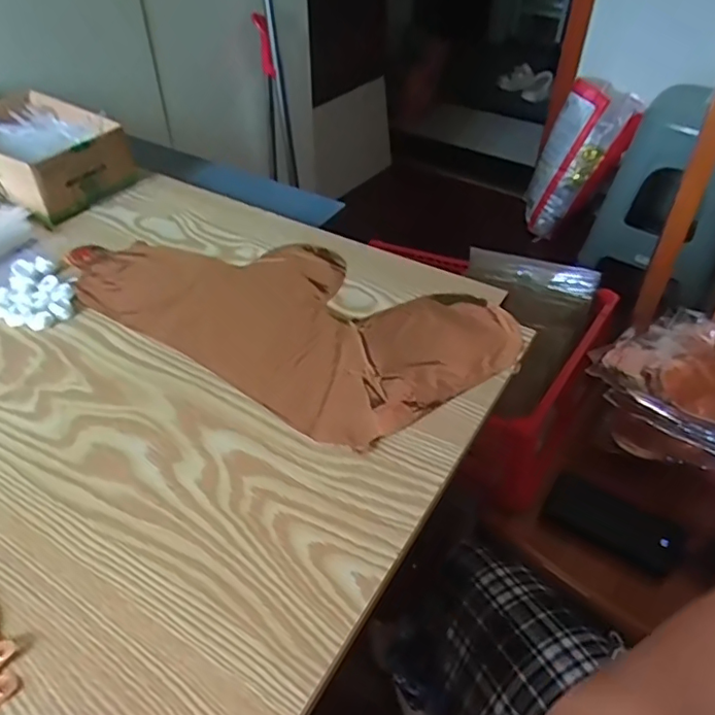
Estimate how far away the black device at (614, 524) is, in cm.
73.2
